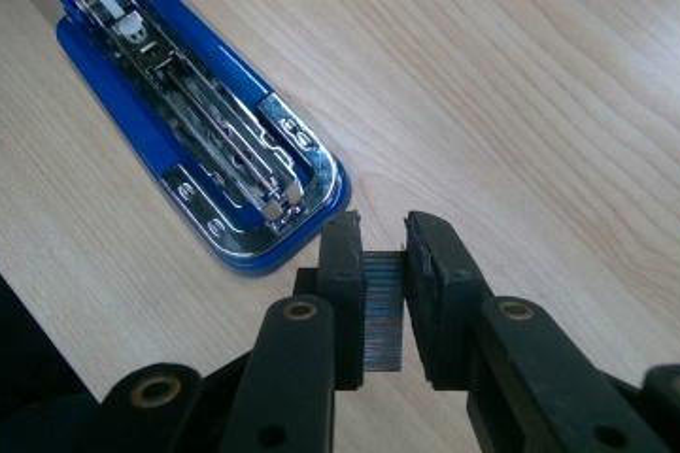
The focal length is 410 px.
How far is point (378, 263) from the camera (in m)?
0.10
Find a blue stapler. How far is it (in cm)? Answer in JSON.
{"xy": [252, 178], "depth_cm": 13.4}
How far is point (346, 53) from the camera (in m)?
0.18
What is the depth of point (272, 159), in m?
0.14
